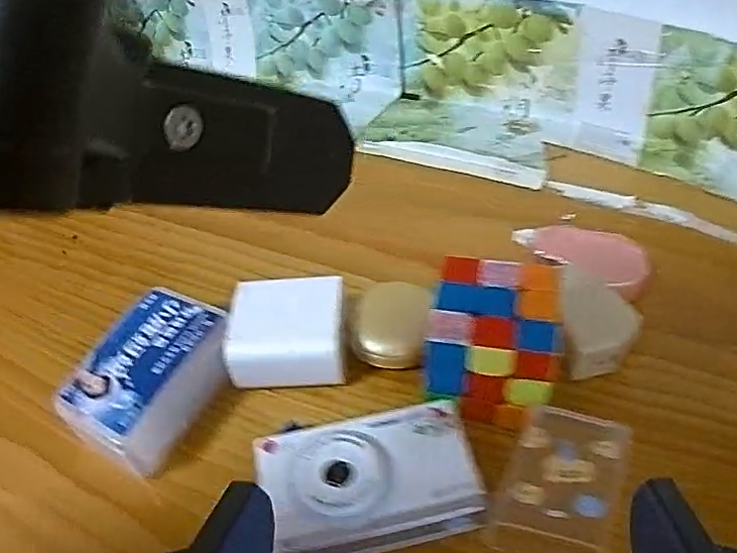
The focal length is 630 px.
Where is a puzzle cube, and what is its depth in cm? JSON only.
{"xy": [492, 353], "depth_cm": 25.3}
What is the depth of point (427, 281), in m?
0.36
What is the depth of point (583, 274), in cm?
32.5
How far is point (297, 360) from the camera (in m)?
0.28
